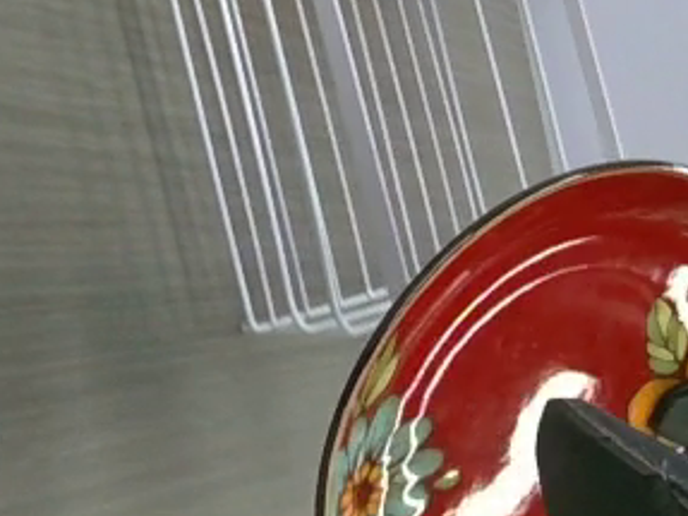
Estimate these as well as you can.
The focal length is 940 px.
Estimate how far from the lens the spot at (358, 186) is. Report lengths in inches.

Estimated at 22 in.

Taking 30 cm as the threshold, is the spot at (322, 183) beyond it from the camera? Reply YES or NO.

YES

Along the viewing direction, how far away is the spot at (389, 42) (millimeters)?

Roughly 645 mm.

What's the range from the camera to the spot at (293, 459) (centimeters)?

Its depth is about 46 cm.

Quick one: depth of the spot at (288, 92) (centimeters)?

I'd say 53 cm.

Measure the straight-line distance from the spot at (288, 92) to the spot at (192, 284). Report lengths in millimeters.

148 mm or so.

